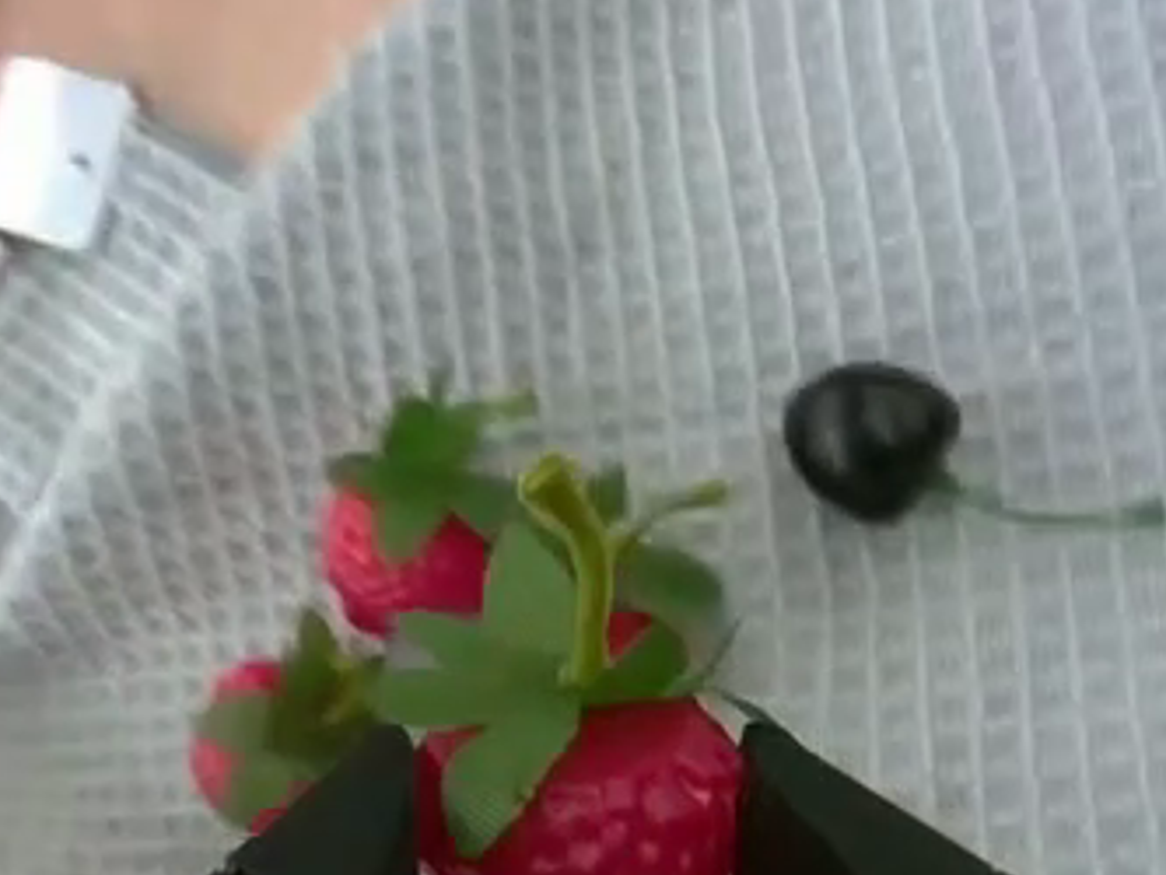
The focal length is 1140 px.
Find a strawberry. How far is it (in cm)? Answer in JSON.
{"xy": [593, 831], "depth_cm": 9.3}
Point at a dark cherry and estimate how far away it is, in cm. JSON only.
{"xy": [866, 439], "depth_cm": 16.9}
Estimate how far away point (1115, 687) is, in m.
0.163
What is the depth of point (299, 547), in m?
0.214
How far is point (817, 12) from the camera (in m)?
0.190
